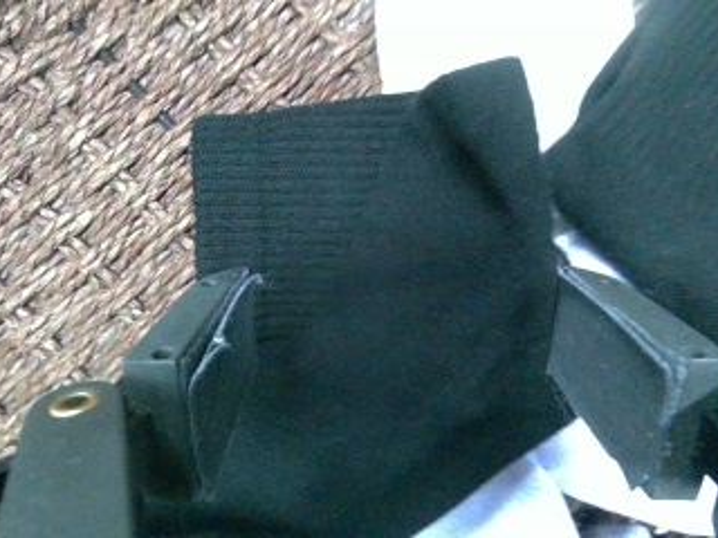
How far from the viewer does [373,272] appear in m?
0.125

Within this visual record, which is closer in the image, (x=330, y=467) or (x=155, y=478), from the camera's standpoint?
(x=155, y=478)

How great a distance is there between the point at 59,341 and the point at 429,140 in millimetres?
122

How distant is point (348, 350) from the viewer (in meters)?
0.128

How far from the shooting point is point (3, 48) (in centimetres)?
13.7

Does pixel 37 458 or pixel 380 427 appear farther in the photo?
pixel 380 427

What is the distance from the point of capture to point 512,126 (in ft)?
0.366

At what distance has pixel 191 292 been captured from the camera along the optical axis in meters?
0.089

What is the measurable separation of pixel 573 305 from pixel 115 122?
13.2cm

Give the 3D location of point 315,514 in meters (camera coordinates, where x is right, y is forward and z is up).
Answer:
(-0.012, 0.134, -0.068)

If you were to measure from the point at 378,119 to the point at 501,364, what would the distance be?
70 millimetres

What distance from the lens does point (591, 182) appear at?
0.124m

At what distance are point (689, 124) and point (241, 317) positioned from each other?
12.2 centimetres

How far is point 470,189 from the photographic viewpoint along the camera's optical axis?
11.8 centimetres

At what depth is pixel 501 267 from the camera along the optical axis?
11.3 centimetres

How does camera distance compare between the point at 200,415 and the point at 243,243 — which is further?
the point at 243,243

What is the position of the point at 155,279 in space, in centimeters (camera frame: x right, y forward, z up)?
(-6.1, 14.5, -0.3)
